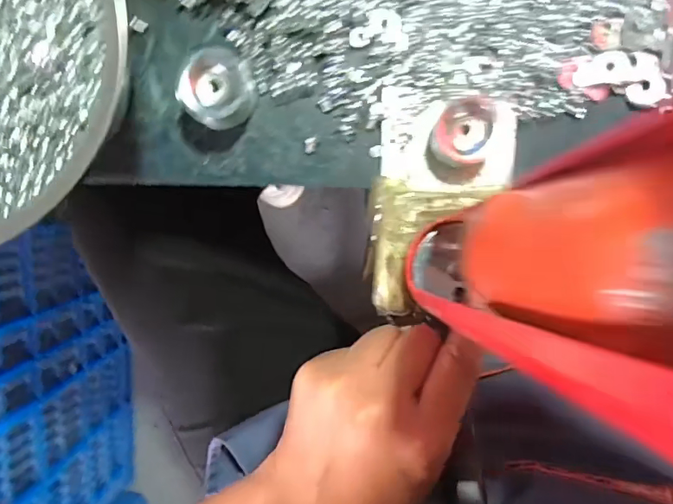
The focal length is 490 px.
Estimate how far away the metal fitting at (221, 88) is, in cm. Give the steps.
Opposite edges: (216, 46), (216, 131)
Actual span ≈ 4.6 cm
Apparent span = 131 - 46 = 85 px
Distance = focal length × actual span / apparent span = 490 × 4.6 / 85 = 26.5 cm
